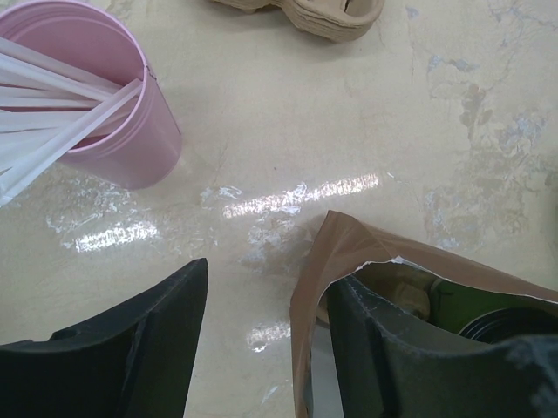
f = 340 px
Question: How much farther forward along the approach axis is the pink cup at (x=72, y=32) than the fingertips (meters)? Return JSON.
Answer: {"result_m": 0.185}

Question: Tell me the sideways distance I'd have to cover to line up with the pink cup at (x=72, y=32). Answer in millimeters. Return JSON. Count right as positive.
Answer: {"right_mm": -148}

